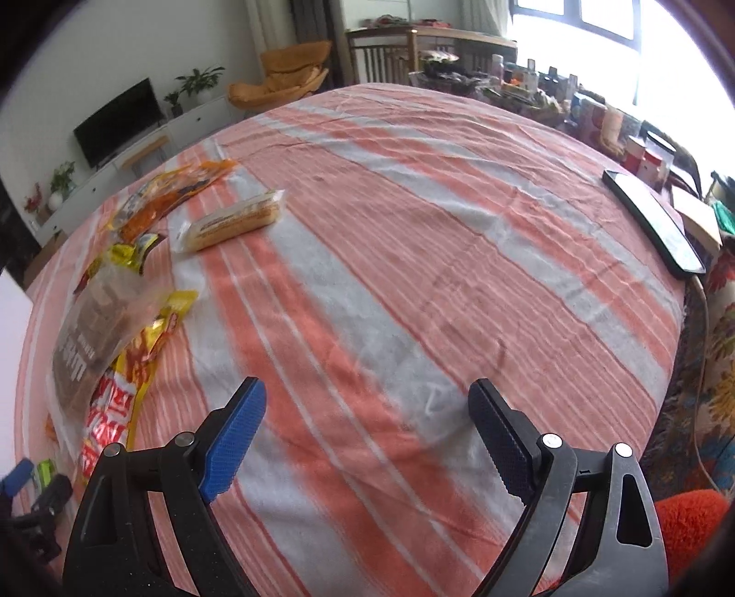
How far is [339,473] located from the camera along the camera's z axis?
103mm

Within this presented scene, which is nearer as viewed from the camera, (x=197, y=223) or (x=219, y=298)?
(x=219, y=298)

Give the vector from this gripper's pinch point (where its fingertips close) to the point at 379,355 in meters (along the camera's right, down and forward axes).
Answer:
(0.006, -0.012, 0.004)

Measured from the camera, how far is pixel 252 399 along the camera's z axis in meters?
0.102

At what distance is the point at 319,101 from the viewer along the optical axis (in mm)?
459

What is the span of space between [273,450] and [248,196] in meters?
0.225

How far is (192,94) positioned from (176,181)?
261.3 centimetres

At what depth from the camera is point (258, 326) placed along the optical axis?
152mm

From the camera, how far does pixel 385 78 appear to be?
1.632 meters

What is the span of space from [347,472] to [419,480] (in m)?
0.030

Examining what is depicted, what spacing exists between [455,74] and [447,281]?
0.887 meters

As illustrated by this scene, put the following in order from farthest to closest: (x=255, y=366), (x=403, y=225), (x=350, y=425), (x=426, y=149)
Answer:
(x=426, y=149)
(x=403, y=225)
(x=255, y=366)
(x=350, y=425)

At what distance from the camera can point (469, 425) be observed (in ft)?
0.355

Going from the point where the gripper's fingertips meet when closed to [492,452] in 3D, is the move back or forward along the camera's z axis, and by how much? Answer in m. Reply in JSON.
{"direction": "back", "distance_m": 0.045}

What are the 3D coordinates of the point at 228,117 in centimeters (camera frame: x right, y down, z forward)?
(-126.3, -173.3, 198.5)

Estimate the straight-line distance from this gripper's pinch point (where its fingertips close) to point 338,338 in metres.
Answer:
0.027

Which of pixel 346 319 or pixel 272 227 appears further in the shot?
pixel 272 227

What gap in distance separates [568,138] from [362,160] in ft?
1.080

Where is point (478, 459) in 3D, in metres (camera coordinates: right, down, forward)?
(0.048, 0.065, 0.099)

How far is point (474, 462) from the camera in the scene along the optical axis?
0.098 meters

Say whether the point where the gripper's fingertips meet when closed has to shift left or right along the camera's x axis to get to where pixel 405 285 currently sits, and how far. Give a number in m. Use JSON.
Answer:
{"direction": "right", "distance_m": 0.022}

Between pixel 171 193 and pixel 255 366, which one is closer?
pixel 255 366

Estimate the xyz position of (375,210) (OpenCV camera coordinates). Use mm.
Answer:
(8, -69, 201)

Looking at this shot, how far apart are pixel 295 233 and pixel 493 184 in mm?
170

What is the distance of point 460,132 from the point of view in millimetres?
288

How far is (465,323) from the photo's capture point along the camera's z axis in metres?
0.138

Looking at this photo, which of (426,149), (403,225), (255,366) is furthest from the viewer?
(426,149)
